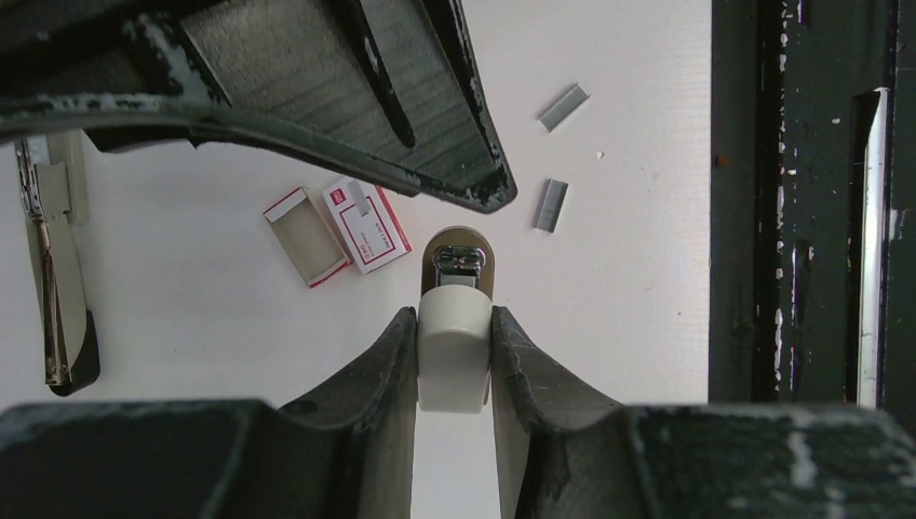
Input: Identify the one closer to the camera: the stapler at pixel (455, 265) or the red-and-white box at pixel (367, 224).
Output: The stapler.
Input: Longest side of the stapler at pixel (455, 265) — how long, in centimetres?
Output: 6.5 cm.
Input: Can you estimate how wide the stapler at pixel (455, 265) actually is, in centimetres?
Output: 1.9 cm.
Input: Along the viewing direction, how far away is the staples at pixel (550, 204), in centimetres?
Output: 32.1 cm.
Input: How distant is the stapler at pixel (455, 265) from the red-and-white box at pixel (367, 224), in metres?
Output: 0.180 m.
